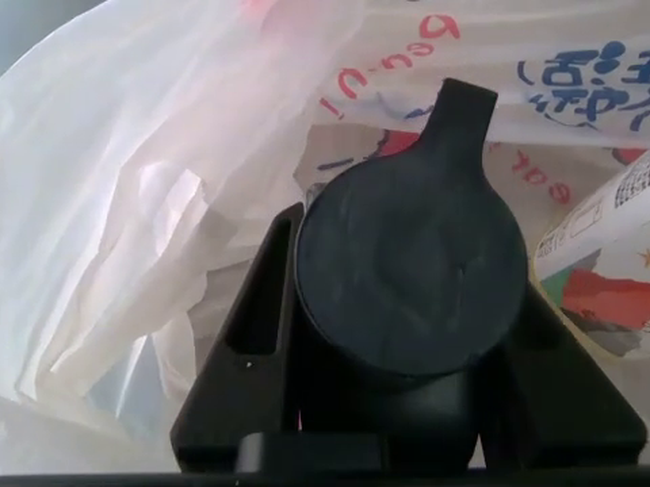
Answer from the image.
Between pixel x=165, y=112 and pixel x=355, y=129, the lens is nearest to pixel x=165, y=112.
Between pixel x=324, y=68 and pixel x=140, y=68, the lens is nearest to pixel x=140, y=68.
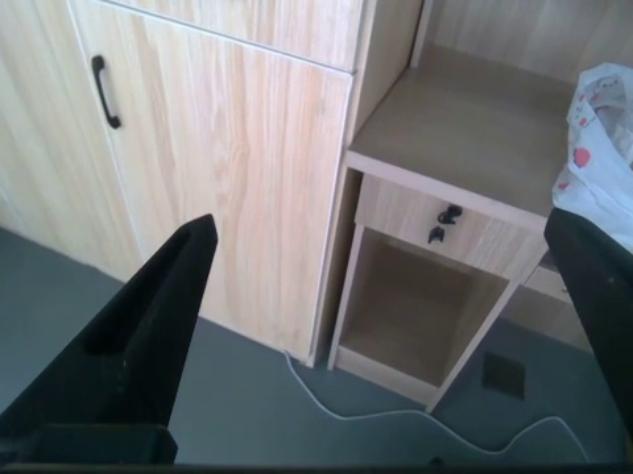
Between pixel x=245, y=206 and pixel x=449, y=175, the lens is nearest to pixel x=449, y=175.
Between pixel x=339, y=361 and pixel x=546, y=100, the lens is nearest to pixel x=546, y=100.
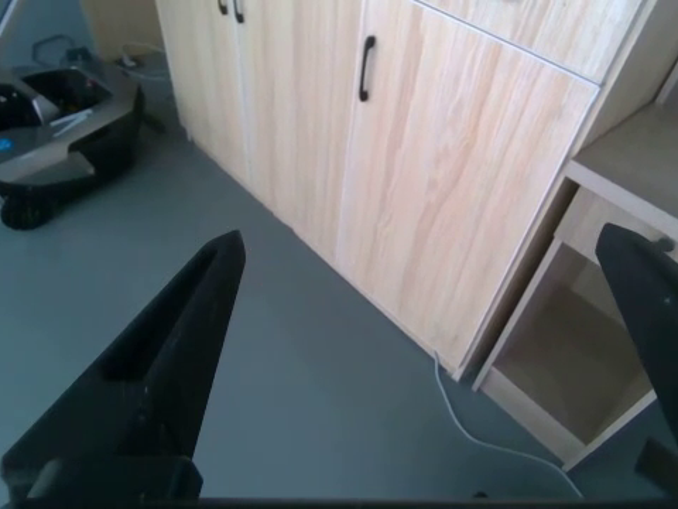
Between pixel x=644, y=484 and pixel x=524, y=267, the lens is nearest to pixel x=524, y=267.
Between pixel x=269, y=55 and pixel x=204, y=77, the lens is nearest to pixel x=269, y=55.
